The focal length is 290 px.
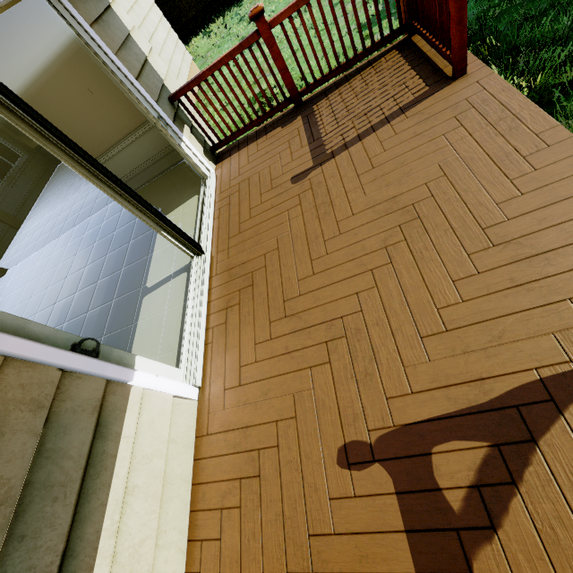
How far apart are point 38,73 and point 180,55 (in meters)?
4.57

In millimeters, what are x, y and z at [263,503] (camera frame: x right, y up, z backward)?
(-133, -1263, -1667)

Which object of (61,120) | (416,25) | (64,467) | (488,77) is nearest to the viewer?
(64,467)

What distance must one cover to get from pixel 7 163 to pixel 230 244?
977cm

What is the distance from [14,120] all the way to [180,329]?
187 cm

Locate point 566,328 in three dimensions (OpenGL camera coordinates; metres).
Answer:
(1.36, -0.20, -1.39)

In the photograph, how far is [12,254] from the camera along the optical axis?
6980 millimetres

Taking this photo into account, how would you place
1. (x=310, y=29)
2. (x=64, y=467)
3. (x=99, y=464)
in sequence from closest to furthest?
(x=64, y=467) → (x=99, y=464) → (x=310, y=29)

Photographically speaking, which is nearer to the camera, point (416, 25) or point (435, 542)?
point (435, 542)

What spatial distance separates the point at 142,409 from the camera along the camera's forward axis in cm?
183

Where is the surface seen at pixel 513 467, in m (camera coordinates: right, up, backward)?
(0.99, -0.79, -1.25)

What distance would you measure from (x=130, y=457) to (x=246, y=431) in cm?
69

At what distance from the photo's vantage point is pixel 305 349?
200 cm

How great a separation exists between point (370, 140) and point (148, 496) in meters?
3.23

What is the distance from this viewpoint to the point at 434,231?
1956 millimetres

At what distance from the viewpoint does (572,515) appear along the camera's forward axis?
1116 millimetres

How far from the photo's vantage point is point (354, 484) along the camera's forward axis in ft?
4.92

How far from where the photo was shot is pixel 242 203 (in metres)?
3.24

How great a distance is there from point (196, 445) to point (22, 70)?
191 inches

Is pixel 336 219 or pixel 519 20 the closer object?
pixel 336 219

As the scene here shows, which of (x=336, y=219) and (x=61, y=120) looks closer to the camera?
(x=336, y=219)

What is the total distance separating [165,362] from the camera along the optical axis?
8.61 feet

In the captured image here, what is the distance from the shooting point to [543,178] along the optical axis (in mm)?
1775
